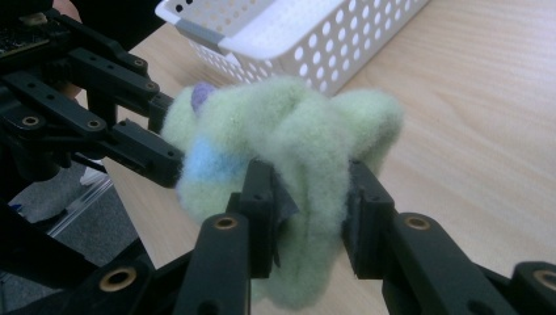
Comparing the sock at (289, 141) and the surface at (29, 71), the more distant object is the surface at (29, 71).
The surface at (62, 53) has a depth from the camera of 147 mm.
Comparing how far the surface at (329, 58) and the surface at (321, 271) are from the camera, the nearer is the surface at (321, 271).
